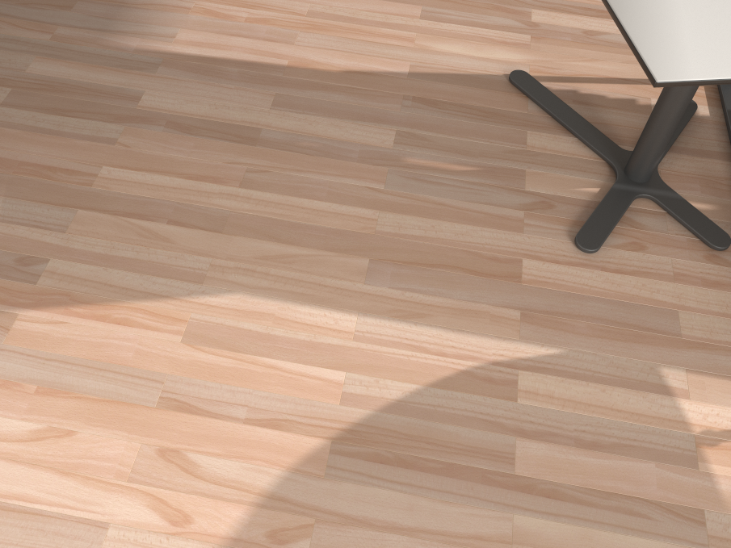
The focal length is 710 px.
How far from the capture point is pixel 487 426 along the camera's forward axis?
1695mm

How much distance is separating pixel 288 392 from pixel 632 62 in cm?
172

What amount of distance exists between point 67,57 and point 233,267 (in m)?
1.07

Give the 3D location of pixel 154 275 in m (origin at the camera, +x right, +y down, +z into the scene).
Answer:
(-0.55, 0.00, 1.88)

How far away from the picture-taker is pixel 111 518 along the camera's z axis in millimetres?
1547

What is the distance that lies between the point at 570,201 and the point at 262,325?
3.19 ft

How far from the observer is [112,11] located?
2.51 m

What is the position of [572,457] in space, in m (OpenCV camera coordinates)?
(0.47, 0.41, 1.66)

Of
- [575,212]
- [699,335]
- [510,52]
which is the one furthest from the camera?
[510,52]

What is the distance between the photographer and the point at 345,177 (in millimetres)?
2107

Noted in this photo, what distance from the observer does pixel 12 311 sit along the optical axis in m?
1.81

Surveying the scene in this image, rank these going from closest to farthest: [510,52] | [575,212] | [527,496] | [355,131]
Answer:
[527,496] < [575,212] < [355,131] < [510,52]

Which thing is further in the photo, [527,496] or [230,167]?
[230,167]

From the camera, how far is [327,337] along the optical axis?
1.80 metres

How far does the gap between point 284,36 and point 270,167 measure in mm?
635

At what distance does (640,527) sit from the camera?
5.20 feet

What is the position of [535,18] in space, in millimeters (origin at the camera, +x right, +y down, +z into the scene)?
(642, -962, 2598)

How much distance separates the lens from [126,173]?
2076mm

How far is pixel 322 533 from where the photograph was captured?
5.09ft

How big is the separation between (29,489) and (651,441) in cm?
138

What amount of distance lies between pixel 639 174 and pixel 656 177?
0.25 ft

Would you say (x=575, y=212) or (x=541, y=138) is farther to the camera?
(x=541, y=138)
